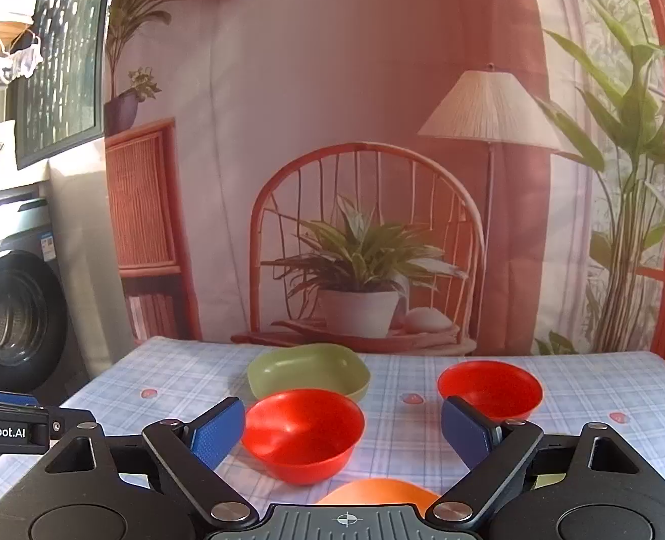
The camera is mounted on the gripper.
[request] Estimate how far from the lens the point at (x=352, y=104) is.
[reply] 57.7 cm
[request] Any idea how far the point at (x=352, y=104) is from the point at (x=298, y=261)?
[reply] 28.9 cm
[request] How far back from the lens is the point at (x=155, y=297)?
[reply] 73.3 cm
